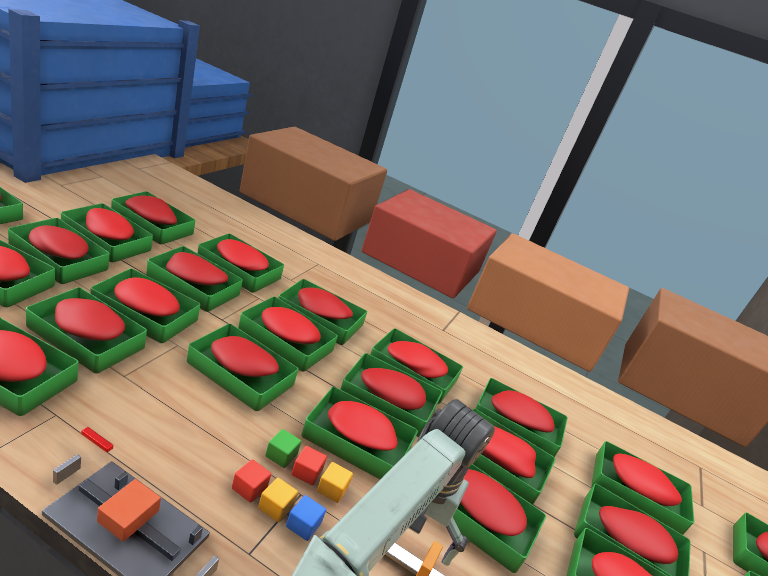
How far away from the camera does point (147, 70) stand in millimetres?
1930

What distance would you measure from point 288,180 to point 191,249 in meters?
0.457

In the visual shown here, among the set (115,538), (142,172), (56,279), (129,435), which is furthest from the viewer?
(142,172)

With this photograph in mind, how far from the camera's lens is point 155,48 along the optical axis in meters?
1.917

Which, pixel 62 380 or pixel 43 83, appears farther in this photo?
pixel 43 83

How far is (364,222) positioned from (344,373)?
86.2 centimetres

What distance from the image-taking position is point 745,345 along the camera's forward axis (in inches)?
63.83

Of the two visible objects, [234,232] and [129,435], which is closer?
[129,435]

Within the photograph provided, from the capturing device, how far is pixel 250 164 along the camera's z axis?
2.001 meters

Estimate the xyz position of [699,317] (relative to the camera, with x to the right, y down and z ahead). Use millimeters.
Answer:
(935, 87, 1697)

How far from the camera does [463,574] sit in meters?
1.013

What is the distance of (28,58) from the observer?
5.031ft

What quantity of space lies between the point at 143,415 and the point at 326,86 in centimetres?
225.4

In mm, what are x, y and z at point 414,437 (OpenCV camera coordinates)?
(64, 312, 1195)

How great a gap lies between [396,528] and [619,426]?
108.0cm

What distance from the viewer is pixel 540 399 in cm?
153.0

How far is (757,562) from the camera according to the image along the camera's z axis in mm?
1198

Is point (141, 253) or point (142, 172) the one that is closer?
point (141, 253)

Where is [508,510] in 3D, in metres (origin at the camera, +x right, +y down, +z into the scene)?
(0.235, 0.420, 1.081)

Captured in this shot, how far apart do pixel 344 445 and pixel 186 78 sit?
155.4 cm

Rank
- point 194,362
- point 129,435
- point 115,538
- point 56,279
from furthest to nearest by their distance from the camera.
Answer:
point 56,279, point 194,362, point 129,435, point 115,538

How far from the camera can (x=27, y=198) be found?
5.342ft

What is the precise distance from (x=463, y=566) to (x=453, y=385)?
0.502 metres
